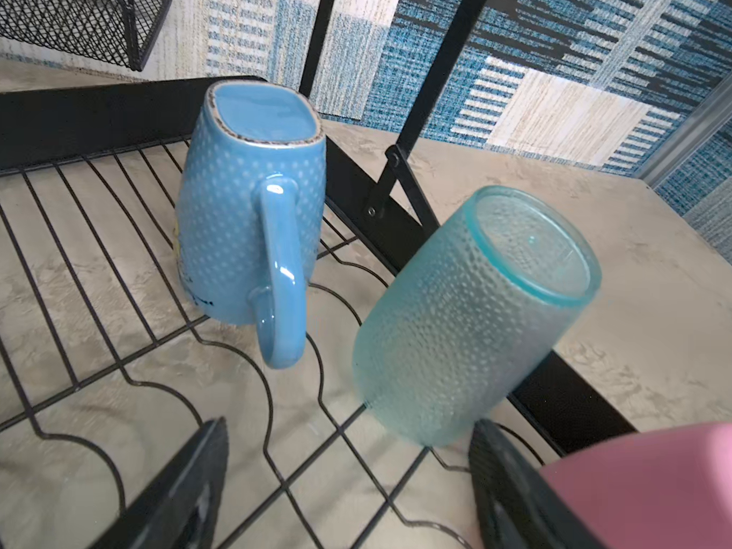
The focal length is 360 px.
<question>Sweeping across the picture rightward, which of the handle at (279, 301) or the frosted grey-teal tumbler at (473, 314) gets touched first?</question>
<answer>the handle</answer>
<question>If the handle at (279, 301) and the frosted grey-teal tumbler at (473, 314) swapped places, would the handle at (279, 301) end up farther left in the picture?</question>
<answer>no</answer>
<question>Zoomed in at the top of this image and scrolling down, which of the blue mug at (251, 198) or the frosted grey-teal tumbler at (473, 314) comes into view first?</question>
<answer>the blue mug</answer>
